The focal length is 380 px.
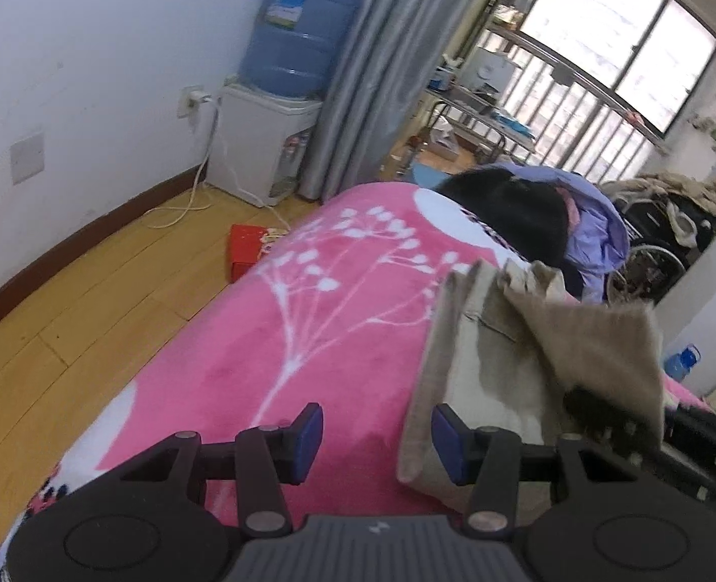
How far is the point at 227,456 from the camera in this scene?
8.6cm

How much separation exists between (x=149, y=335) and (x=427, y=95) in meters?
1.57

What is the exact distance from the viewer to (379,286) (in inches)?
10.52

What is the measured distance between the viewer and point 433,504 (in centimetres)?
16.5

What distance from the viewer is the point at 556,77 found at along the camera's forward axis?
2.16 meters

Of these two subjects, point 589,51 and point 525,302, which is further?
point 589,51

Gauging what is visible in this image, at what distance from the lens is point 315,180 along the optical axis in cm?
123.9

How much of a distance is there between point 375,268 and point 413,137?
201.4cm

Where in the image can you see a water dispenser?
(278, 114)

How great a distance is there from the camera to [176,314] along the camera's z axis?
2.584 feet

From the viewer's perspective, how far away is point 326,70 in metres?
1.02

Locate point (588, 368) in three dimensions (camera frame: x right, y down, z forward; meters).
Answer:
(0.137, 0.044, 0.190)

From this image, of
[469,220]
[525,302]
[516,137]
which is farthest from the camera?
[516,137]

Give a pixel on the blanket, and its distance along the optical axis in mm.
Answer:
(284, 341), 208 mm

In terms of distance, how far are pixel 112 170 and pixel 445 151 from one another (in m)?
1.93

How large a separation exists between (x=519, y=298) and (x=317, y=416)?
176 millimetres

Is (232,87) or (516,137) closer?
(232,87)

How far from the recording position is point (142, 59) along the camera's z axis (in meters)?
0.64

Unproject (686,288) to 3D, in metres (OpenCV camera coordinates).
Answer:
(1.441, -0.050, 1.183)
